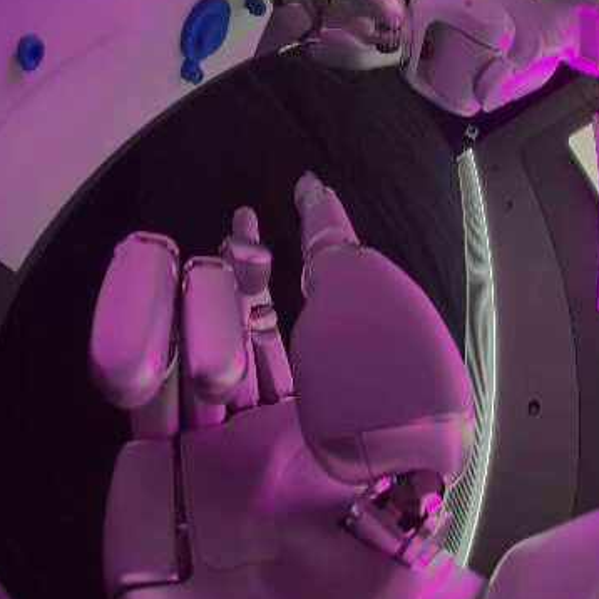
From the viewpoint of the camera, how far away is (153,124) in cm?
19.2

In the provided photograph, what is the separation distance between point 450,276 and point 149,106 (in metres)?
1.67

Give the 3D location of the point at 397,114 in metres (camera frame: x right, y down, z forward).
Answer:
(0.734, -1.073, 1.333)

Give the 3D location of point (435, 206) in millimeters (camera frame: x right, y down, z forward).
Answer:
(984, -512, 1381)

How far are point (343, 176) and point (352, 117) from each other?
366 mm

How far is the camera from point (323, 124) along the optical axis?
86.8 cm

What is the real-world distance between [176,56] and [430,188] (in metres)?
1.71

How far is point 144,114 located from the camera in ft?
0.55

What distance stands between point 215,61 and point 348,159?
32.68 inches

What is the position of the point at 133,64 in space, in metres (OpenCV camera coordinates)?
(-0.135, -0.147, 0.108)

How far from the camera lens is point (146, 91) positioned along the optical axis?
14.5 cm

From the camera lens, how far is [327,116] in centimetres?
89.1

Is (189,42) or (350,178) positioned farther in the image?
(350,178)

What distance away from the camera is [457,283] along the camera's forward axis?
4.552 feet

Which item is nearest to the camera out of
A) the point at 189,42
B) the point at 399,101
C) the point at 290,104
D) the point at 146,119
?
the point at 189,42

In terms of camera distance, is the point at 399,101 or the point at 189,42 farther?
the point at 399,101

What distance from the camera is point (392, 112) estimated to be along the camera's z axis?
4.225ft

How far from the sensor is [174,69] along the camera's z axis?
158mm

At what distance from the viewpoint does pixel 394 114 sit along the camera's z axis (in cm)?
129.6

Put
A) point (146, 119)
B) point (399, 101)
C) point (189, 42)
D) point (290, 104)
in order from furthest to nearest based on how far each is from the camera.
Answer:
point (399, 101) → point (290, 104) → point (146, 119) → point (189, 42)

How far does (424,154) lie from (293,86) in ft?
3.98

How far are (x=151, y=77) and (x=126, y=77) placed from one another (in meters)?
0.03
